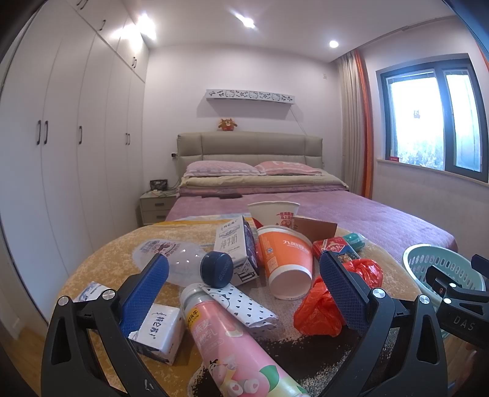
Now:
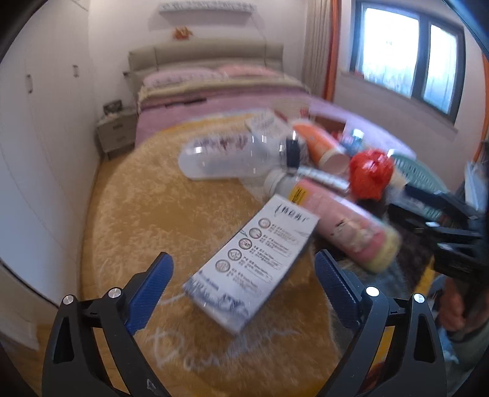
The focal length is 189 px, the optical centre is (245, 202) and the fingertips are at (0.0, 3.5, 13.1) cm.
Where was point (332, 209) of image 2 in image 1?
[211, 343]
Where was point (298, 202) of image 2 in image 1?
[191, 322]
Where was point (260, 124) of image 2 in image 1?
[225, 232]
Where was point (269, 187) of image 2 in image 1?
[182, 299]
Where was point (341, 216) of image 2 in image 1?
[218, 355]
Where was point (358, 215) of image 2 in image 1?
[239, 361]
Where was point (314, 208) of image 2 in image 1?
[197, 335]
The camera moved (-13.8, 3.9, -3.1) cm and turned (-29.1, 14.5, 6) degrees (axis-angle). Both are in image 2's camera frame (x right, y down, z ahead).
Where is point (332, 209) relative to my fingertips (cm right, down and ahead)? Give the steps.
In image 1: (211, 343)
Lens distortion: significant, but it mostly cancels in the depth
Without the rotation = (211, 343) rotated by (29.1, -14.5, -6) degrees = (179, 236)
Parallax in x = 179 - 332 = -153 px
Pixels from centre = 179 - 245 = -66 px
Depth = (focal length * move right - pixels from centre * move ahead) / parallax = (189 * (-13.8) - (-66) * (-3.1)) / (-153) = (-2608.2 - 204.6) / (-153) = -2812.8 / (-153) = 18.4 cm
Right of the camera ~ 9.2 cm
Down from the camera ~ 0.7 cm
Offset = (right, down, depth) - fingertips = (9.2, 0.7, 18.4) - (0.0, 3.5, 13.1) = (9.2, -2.8, 5.3) cm
Between the fingers? no
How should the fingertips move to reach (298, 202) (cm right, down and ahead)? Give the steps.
In image 1: (191, 322)
Lens distortion: significant, but it mostly cancels in the depth
Without the rotation = (191, 322) rotated by (29.1, -14.5, -6) degrees = (156, 225)
Parallax in x = 156 - 298 = -142 px
Pixels from centre = 156 - 245 = -89 px
Depth = (focal length * move right - pixels from centre * move ahead) / parallax = (189 * (-13.8) - (-89) * (-3.1)) / (-142) = (-2608.2 - 275.9) / (-142) = -2884.1 / (-142) = 20.3 cm
Right of the camera ~ 5.9 cm
Down from the camera ~ 0.0 cm
Offset = (right, down, depth) - fingertips = (5.9, 0.0, 20.3) - (0.0, 3.5, 13.1) = (5.9, -3.5, 7.2) cm
Between the fingers? no
